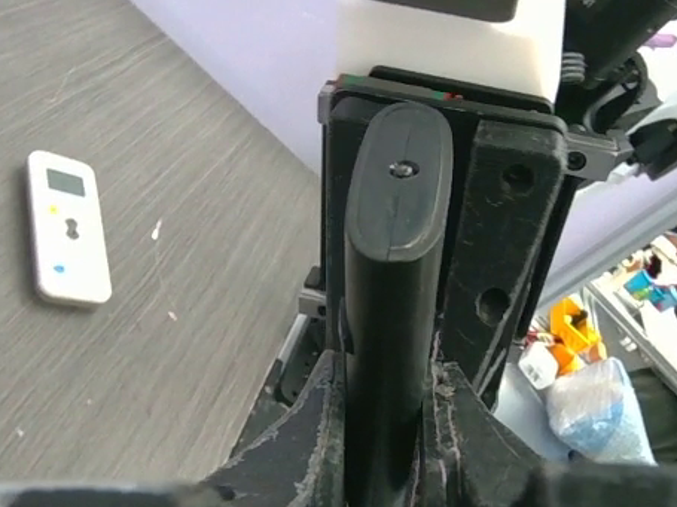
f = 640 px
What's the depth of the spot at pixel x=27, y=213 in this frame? Approximately 51.0 cm.
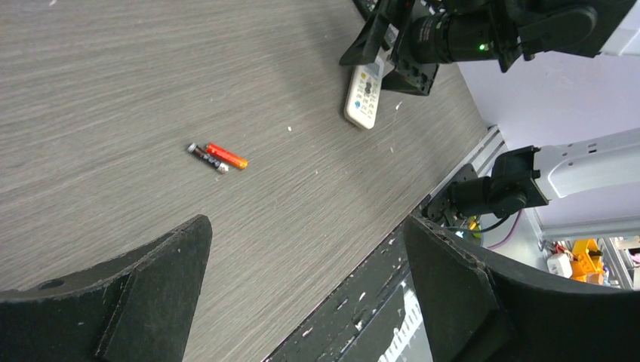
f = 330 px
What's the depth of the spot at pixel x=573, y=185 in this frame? Approximately 42.3 cm.
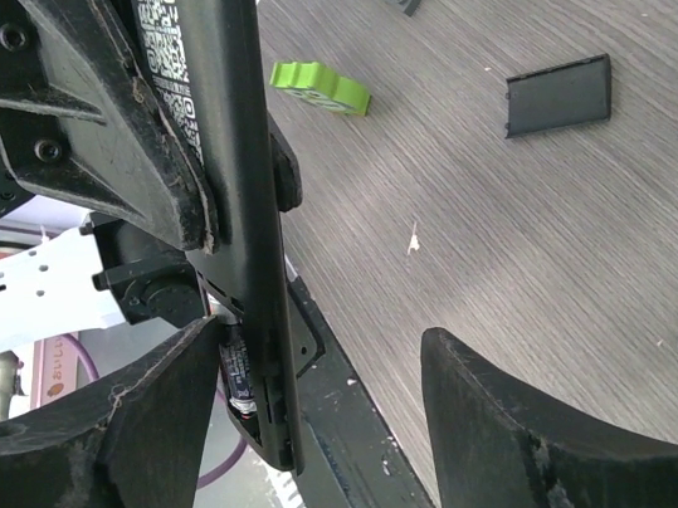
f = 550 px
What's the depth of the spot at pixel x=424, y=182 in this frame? Approximately 39.2 cm.
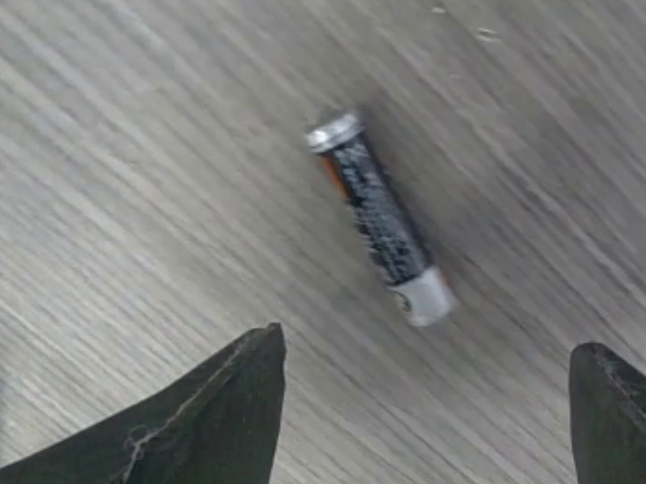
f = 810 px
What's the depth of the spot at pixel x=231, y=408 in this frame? Approximately 11.4 cm.
